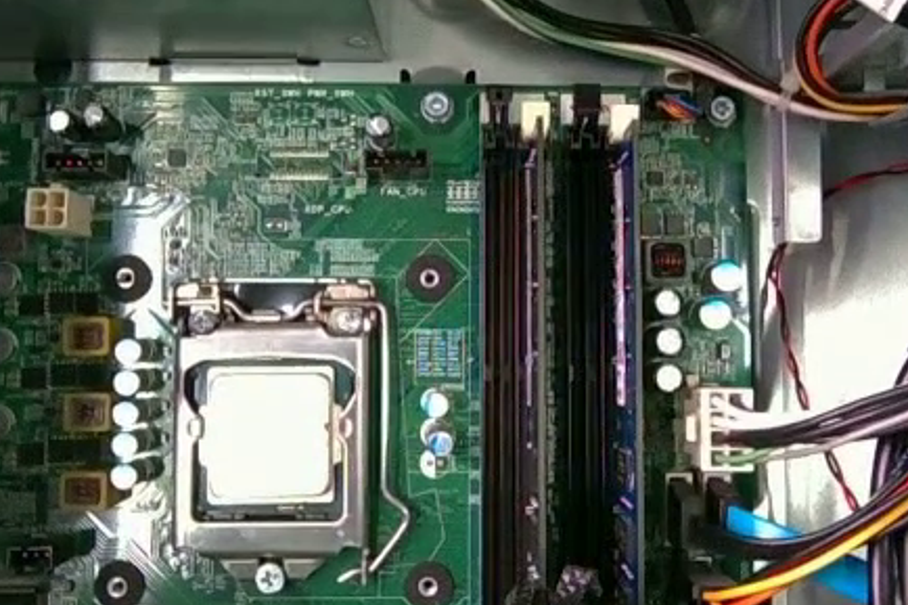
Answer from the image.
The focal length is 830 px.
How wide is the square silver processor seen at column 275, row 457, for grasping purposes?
about 3.2 centimeters

